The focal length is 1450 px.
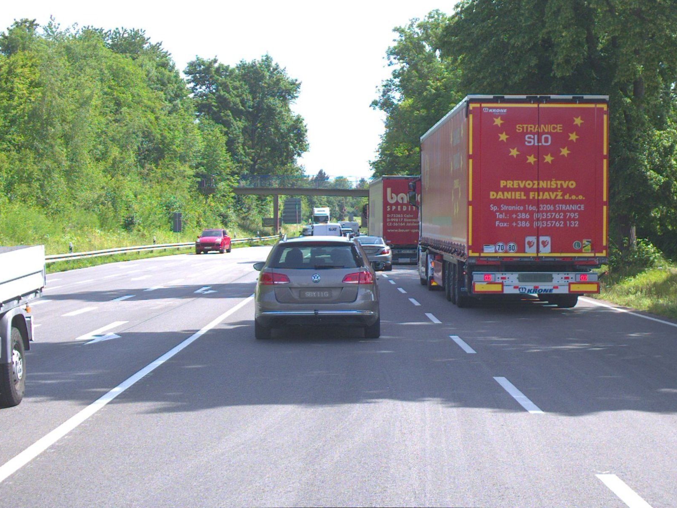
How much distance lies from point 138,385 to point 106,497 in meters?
6.02

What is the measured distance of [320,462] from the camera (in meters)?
9.72

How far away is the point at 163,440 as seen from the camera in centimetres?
1074

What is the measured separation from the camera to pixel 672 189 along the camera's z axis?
139ft

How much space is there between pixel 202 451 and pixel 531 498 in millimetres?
2664

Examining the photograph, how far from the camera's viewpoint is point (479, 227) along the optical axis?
2576cm

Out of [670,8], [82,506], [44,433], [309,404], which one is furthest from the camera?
[670,8]

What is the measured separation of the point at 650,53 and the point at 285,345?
89.7 ft

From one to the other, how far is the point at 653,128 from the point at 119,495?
3725 centimetres

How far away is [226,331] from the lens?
22268 millimetres

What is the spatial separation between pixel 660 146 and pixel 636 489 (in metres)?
36.0

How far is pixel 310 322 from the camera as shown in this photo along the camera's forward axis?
19162mm

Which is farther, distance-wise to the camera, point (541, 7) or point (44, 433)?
point (541, 7)

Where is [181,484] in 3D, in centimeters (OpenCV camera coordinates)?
(-95, 139, 882)

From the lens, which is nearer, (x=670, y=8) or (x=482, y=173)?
(x=482, y=173)

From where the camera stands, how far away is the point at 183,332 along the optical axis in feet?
72.8

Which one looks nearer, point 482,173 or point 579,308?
point 482,173

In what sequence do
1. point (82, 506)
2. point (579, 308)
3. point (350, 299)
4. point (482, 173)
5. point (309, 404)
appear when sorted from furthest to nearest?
point (579, 308)
point (482, 173)
point (350, 299)
point (309, 404)
point (82, 506)

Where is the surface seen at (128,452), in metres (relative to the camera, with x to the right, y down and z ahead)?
(-1.46, 1.37, 10.12)

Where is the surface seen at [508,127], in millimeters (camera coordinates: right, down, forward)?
(3001, -2224, 25586)

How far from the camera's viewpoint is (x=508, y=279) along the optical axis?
25690 mm

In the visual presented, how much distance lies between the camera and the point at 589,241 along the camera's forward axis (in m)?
25.6

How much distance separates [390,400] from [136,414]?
7.79 feet
